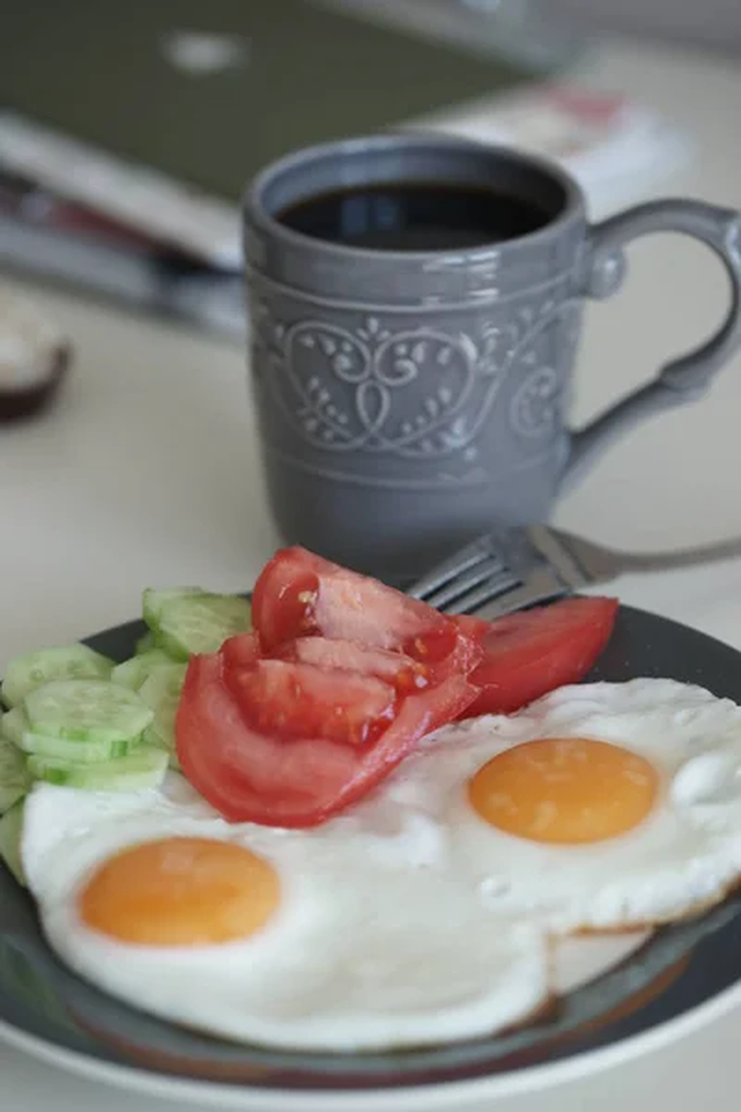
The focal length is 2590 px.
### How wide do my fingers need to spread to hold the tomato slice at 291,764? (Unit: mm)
40 millimeters

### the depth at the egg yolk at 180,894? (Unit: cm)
51.8 centimeters

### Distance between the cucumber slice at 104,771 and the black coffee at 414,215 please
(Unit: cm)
21.3 centimeters

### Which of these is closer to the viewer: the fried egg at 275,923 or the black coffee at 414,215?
the fried egg

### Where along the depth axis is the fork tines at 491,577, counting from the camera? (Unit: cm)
64.7 centimeters

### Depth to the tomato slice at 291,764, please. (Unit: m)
0.552 meters

